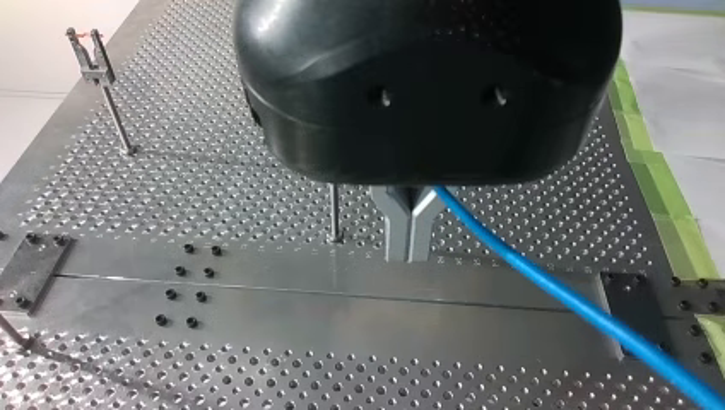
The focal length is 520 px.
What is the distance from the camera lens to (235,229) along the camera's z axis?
0.594 meters

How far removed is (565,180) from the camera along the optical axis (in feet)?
2.187

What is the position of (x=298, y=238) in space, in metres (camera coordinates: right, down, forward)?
(-0.078, 0.025, 0.589)

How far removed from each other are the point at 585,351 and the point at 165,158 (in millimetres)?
541

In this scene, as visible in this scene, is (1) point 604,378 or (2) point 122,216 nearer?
(1) point 604,378

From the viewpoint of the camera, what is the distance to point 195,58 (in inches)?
32.69

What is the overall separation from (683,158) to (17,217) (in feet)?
2.743

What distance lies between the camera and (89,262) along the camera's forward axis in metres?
0.558

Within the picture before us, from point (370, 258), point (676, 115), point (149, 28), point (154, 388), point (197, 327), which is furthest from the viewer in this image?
point (149, 28)

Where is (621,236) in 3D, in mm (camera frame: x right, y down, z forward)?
(295, 23, 605)

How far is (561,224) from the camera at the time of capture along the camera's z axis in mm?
615

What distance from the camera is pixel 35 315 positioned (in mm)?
512

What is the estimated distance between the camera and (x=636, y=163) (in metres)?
0.692

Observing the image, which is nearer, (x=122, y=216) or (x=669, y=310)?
(x=669, y=310)

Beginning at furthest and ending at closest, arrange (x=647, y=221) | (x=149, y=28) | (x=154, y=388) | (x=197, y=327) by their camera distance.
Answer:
(x=149, y=28) → (x=647, y=221) → (x=197, y=327) → (x=154, y=388)

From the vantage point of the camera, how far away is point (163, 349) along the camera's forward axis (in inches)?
19.36

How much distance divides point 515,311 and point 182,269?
351mm

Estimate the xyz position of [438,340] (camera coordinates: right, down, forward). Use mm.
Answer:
(70, 121, 506)

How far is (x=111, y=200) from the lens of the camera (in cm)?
62.0

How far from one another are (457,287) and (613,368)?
162mm

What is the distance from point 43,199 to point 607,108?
0.768 meters

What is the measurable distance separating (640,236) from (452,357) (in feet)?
0.932

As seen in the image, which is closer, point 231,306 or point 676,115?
point 231,306
